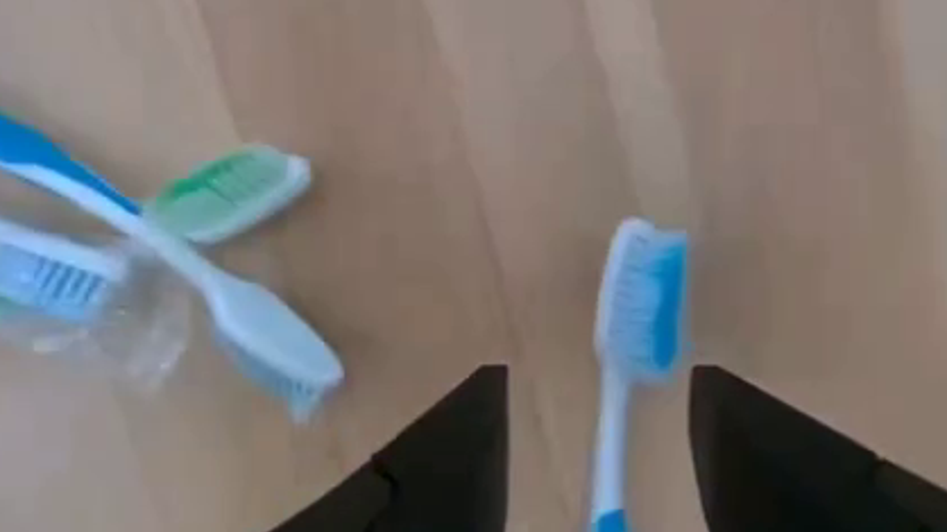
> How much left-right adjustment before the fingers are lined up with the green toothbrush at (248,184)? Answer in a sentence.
With respect to the gripper tips, the lateral displacement of the green toothbrush at (248,184) is 7.3 centimetres left.
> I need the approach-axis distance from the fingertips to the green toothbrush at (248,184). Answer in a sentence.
Ignoring sideways offset, the green toothbrush at (248,184) is ahead of the fingertips along the gripper's axis by 5.8 centimetres.
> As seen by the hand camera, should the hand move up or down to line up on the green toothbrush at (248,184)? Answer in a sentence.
In the wrist camera image, pointing straight at the green toothbrush at (248,184) requires the gripper to move up.
